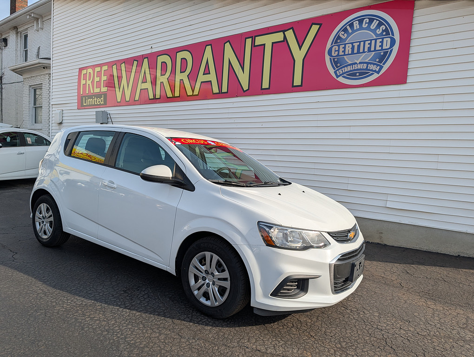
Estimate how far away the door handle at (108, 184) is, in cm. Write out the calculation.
Edges: (102, 181), (116, 187)
Actual span ~ 15.5 cm
Apparent span = sqrt((116 - 102)**2 + (187 - 181)**2) = 15 px
Focal length ~ 330 px
Depth = focal length * actual span / apparent span = 330 * 15.5 / 15 = 341.0 cm
